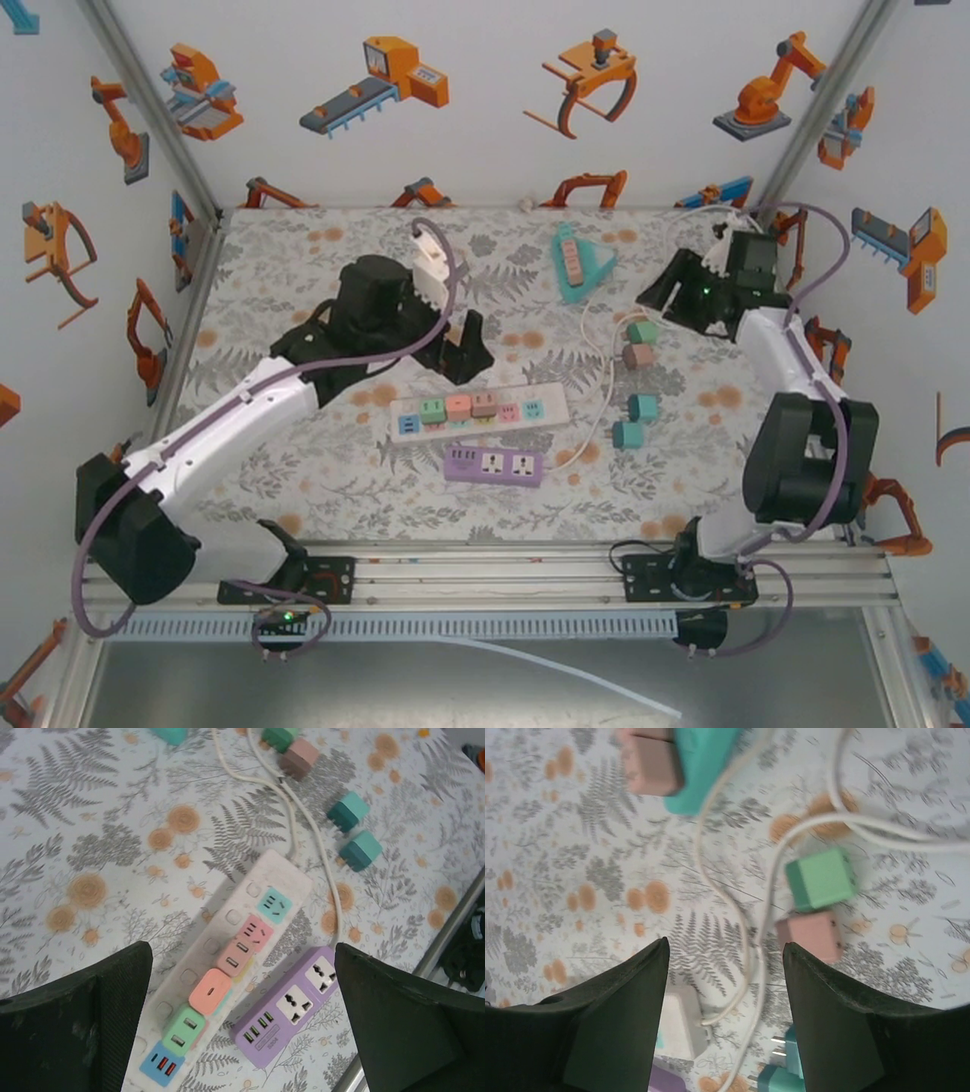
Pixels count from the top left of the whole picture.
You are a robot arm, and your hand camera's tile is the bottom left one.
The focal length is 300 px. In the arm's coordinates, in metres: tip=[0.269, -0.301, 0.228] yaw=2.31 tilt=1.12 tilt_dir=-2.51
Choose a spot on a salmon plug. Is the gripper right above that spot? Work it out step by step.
Salmon plug: pixel (210, 991)
Going straight down, the gripper lands at: (207, 966)
Gap right in the picture ≈ 0.000 m
Gap up in the picture ≈ -0.025 m
Picture right, in the arm's axes = (cos(yaw), sin(yaw)) = (cos(2.31), sin(2.31)) = (-0.674, 0.739)
Picture up, in the arm's axes = (-sin(yaw), cos(yaw)) = (-0.739, -0.674)
Move = gap right * picture right + gap up * picture up = 0.000 * (-0.674, 0.739) + (-0.025) * (-0.739, -0.674) = (0.018, 0.017) m
Goal = tip + move = (0.269, -0.301) + (0.018, 0.017) = (0.287, -0.284) m
Length of the move = sqrt(0.018^2 + 0.017^2) = 0.025 m
Lined up (within 0.02 m)? 0.025 >= 0.02, so no
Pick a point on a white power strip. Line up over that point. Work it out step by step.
White power strip: pixel (277, 868)
Going straight down, the gripper lands at: (207, 966)
Gap right in the picture ≈ 0.081 m
Gap up in the picture ≈ 0.121 m
Picture right, in the arm's axes = (cos(yaw), sin(yaw)) = (cos(2.31), sin(2.31)) = (-0.674, 0.739)
Picture up, in the arm's axes = (-sin(yaw), cos(yaw)) = (-0.739, -0.674)
Move = gap right * picture right + gap up * picture up = 0.081 * (-0.674, 0.739) + 0.121 * (-0.739, -0.674) = (-0.144, -0.022) m
Goal = tip + move = (0.269, -0.301) + (-0.144, -0.022) = (0.125, -0.323) m
Length of the move = sqrt((-0.144)^2 + (-0.022)^2) = 0.146 m
Already lined up (within 0.02 m)? 0.146 >= 0.02, so no
